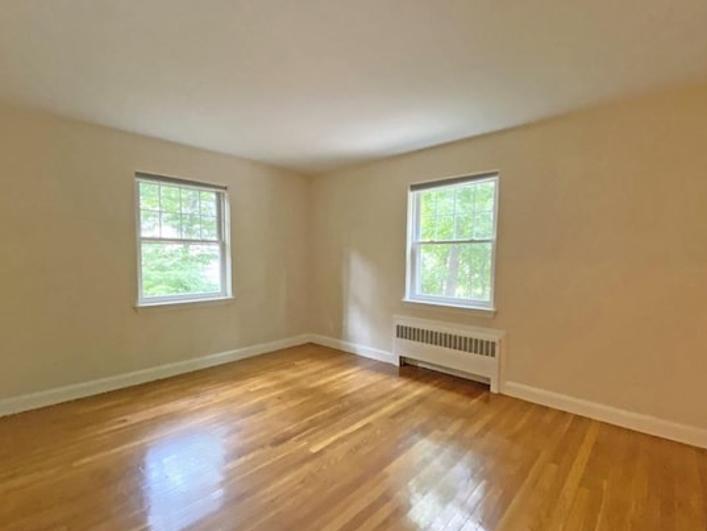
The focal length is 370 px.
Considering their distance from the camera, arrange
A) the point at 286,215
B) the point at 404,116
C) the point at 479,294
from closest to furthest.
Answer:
the point at 404,116
the point at 479,294
the point at 286,215

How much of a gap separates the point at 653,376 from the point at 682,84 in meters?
1.99

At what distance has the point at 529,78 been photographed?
7.87 feet

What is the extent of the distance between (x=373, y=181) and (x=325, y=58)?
2329mm

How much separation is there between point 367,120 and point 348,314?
2510mm

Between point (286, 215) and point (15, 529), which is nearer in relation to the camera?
point (15, 529)

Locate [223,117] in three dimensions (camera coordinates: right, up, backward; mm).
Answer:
(-1088, 1222, -3070)

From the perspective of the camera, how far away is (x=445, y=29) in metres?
1.89

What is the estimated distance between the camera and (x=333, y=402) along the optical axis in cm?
312

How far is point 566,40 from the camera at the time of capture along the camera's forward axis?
1.97 m

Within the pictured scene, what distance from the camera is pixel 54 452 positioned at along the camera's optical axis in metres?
2.28

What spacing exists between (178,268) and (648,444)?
14.2 ft

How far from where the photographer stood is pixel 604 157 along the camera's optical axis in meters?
2.84

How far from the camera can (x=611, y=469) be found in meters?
2.20

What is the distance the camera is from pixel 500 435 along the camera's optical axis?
2.60 meters

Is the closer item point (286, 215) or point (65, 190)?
point (65, 190)

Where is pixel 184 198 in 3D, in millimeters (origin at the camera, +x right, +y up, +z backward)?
(-1832, 724, -3971)

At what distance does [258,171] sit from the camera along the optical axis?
457 centimetres

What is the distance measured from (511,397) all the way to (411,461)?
4.84 ft

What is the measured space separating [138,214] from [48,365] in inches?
59.8

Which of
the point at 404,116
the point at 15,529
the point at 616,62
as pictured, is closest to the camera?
the point at 15,529

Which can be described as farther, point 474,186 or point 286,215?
point 286,215

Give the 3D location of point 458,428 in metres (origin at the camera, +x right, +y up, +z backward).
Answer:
(0.77, -1.21, -2.69)
